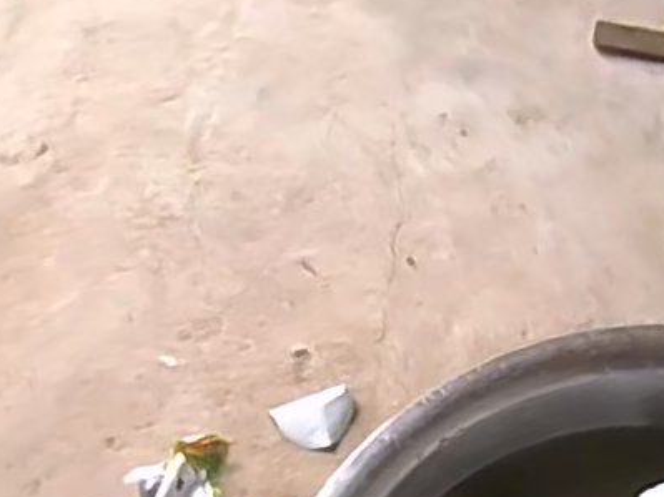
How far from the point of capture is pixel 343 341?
0.99m

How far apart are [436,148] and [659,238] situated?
0.26 m

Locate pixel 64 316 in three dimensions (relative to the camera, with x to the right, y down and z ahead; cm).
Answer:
(-25.5, 6.6, 99.9)

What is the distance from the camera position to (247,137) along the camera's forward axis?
115.9 cm

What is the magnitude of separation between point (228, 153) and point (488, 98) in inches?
12.31

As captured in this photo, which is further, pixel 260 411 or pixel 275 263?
pixel 275 263

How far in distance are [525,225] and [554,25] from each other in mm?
331

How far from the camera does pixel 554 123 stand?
46.29 inches

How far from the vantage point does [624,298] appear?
1003 millimetres

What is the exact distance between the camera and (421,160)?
1.13 meters

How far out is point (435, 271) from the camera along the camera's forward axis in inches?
40.86

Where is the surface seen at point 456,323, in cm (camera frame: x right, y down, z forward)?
(12.4, 7.4, 99.6)

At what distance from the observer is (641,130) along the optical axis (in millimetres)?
1159

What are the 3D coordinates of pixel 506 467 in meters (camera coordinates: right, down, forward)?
(0.106, 0.133, 0.607)

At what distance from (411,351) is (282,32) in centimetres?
49.0

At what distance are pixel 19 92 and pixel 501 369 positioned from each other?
2.660 ft

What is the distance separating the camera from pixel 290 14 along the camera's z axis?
1.30m

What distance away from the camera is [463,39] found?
4.159ft

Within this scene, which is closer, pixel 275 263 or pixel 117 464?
pixel 117 464

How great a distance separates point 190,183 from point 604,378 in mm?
624
